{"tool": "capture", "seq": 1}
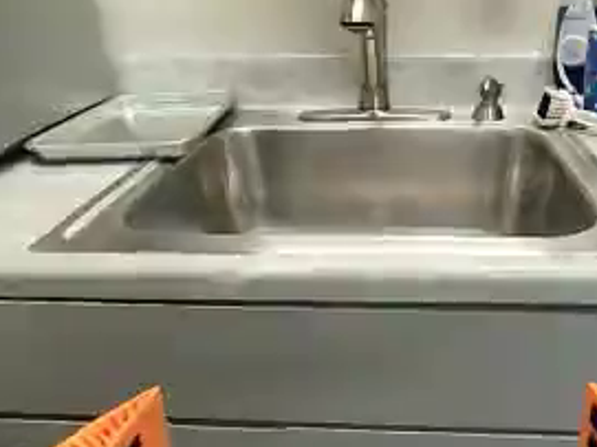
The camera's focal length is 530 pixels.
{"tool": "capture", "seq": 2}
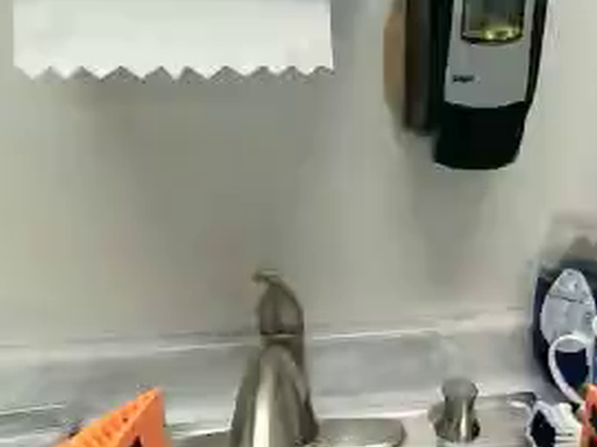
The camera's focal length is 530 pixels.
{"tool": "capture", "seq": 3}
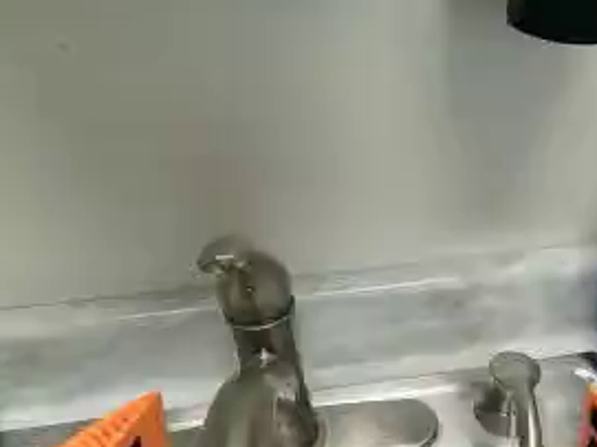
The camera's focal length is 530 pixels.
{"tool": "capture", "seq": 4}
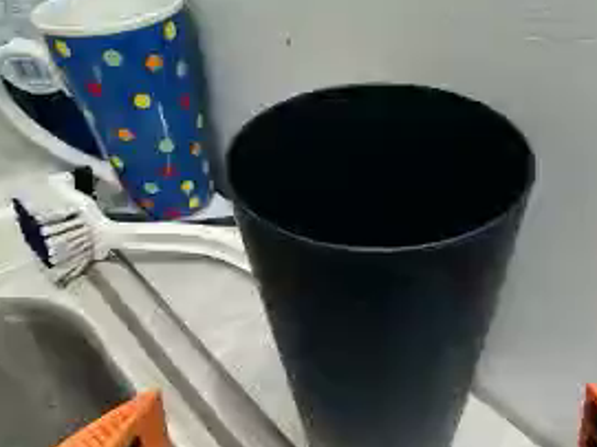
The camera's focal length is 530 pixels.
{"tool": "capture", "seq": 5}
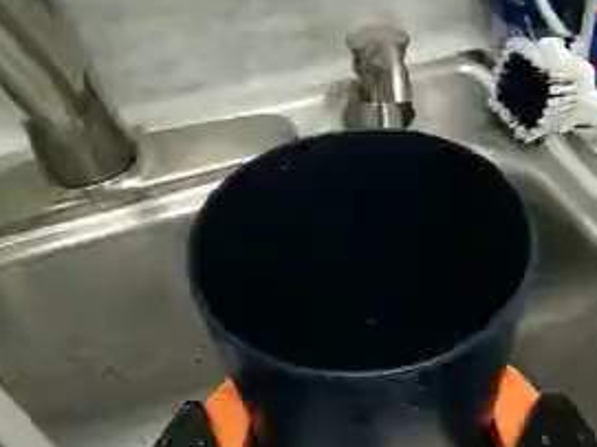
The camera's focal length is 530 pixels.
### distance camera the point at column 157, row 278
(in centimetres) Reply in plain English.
The distance between the lens and the point at column 157, row 278 is 36.3 cm.

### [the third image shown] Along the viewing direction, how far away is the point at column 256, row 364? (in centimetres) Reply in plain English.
The depth of the point at column 256, row 364 is 35.0 cm.

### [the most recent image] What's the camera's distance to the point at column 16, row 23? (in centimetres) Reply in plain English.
The depth at the point at column 16, row 23 is 25.2 cm.

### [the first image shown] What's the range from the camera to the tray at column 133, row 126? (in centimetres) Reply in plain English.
The tray at column 133, row 126 is at a depth of 91.5 cm.

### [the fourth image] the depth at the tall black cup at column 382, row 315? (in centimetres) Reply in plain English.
The image puts the tall black cup at column 382, row 315 at a depth of 14.1 cm.

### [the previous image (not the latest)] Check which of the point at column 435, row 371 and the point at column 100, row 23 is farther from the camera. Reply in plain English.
Comparing how far the point at column 435, row 371 and the point at column 100, row 23 are from the camera, the farther is the point at column 100, row 23.

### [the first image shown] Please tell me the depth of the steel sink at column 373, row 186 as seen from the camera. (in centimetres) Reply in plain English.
The steel sink at column 373, row 186 has a depth from the camera of 91.6 cm.

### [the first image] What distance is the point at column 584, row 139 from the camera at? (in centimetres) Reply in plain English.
Looking through the camera, the point at column 584, row 139 is about 74.3 cm away.

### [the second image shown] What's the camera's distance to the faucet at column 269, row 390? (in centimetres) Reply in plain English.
The distance between the lens and the faucet at column 269, row 390 is 38.3 cm.

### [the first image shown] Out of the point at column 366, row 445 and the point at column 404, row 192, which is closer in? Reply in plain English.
The point at column 366, row 445 and the point at column 404, row 192 differ in depth, and the closer of them is the point at column 366, row 445.

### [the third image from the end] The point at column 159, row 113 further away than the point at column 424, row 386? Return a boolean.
False

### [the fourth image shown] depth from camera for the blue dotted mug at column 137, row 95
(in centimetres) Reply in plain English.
The camera sees the blue dotted mug at column 137, row 95 at a depth of 35.0 cm.

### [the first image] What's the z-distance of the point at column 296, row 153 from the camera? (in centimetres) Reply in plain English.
Seen from the camera, the point at column 296, row 153 lies at a depth of 92.5 cm.

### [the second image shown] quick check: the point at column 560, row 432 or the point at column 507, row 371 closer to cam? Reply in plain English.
The nearer to the camera, of the point at column 560, row 432 and the point at column 507, row 371, is the point at column 560, row 432.

